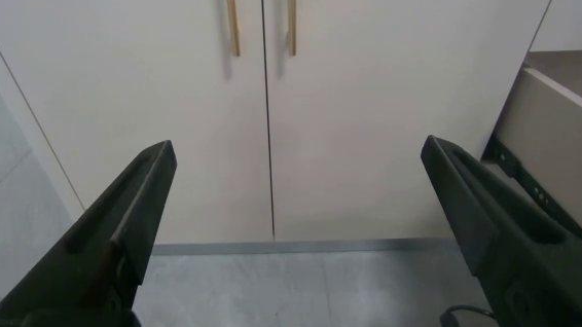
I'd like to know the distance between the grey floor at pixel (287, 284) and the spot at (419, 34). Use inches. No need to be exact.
24 in

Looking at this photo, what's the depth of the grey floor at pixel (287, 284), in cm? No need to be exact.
82 cm

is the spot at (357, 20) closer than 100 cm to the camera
yep

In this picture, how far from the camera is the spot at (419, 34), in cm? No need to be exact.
51 cm

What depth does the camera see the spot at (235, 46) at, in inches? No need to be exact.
19 in

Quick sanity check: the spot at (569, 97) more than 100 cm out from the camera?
nope

